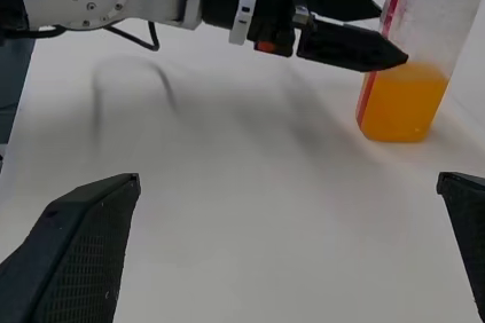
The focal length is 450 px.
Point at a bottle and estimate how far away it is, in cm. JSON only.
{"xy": [431, 18], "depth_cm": 29.2}
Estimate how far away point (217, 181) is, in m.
0.305
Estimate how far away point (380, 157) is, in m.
0.342
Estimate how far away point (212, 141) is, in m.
0.340
